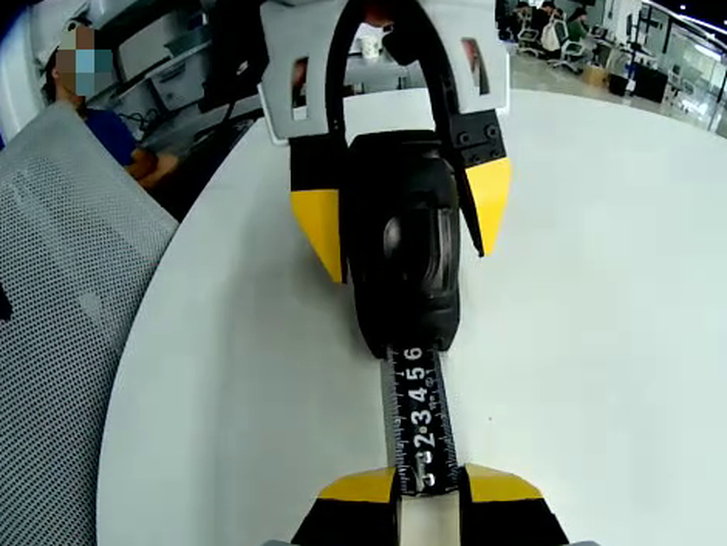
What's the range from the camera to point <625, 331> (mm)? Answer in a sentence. It's about 135 mm away.
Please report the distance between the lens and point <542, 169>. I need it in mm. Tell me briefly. Estimated at 251 mm.
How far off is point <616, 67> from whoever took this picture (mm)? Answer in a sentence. It's about 2667 mm away.
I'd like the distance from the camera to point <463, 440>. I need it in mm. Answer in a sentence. I'd estimate 120 mm.
